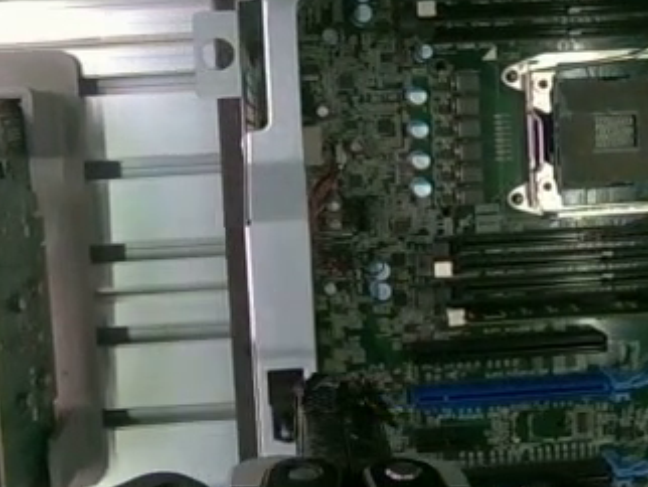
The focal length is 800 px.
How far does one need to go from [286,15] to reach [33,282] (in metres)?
0.182

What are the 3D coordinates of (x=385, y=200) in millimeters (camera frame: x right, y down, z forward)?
(28, -20, 361)

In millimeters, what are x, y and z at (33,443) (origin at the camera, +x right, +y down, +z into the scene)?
(-121, 83, 335)

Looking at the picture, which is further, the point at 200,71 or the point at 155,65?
the point at 155,65

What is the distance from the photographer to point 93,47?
364 mm

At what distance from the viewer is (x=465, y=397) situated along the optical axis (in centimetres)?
37.2

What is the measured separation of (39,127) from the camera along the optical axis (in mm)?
332

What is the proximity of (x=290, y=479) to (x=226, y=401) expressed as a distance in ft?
0.932

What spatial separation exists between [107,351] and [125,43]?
147mm

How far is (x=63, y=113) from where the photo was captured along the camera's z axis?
0.361m

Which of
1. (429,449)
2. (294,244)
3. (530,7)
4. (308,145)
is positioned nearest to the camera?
(294,244)

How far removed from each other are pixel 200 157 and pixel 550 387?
19.4 cm

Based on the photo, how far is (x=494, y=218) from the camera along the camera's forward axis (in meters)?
0.365

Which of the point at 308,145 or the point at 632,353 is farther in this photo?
the point at 632,353

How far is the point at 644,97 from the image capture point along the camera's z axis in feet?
1.179

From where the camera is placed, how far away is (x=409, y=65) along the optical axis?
35.3cm

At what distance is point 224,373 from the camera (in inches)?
15.22

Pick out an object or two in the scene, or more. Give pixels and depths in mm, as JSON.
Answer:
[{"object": "motherboard", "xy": [628, 345], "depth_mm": 376}, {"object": "gpu", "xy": [15, 312], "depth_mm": 316}]
